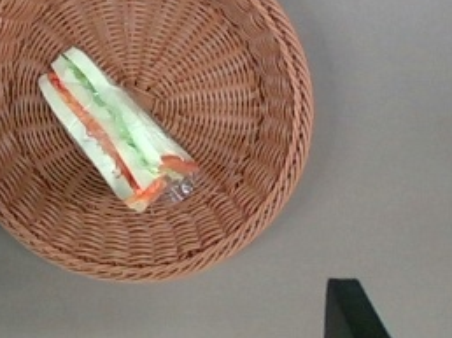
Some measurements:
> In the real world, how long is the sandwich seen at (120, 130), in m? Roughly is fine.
0.15 m
